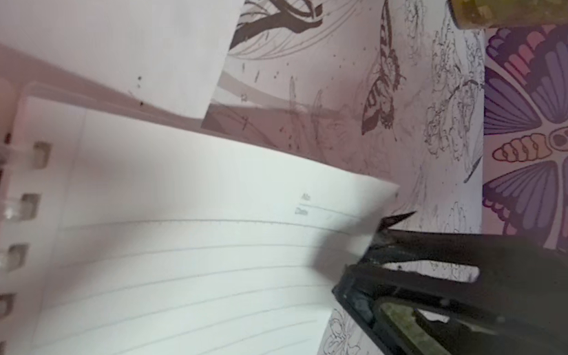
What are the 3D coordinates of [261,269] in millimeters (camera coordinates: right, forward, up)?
(-10, 181, -31)

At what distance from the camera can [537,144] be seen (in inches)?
26.42

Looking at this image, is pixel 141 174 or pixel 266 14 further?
pixel 266 14

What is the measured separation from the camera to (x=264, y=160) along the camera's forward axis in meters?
0.172

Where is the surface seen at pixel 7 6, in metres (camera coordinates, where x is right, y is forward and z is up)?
(-0.055, 0.080, 0.033)

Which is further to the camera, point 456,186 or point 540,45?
point 540,45

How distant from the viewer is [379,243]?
230 millimetres

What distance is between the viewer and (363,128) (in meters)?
0.300

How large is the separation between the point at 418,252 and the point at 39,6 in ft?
0.609

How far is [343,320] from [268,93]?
0.141 m

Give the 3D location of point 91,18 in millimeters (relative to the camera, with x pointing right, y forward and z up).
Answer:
(-45, 100, 36)

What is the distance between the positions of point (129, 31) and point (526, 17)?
455mm

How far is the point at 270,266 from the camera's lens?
0.186 meters

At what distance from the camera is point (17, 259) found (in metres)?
0.091

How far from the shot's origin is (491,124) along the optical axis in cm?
68.7

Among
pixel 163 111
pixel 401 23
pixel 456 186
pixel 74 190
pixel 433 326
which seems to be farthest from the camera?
pixel 456 186

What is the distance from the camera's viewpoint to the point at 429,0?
422 mm

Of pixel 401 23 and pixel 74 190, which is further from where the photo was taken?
pixel 401 23

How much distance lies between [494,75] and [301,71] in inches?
20.65

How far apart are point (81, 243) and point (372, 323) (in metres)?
0.128

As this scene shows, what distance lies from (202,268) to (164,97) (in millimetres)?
53

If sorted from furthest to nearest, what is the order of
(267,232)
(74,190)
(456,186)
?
(456,186) → (267,232) → (74,190)

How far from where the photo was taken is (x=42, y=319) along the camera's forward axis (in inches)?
3.87
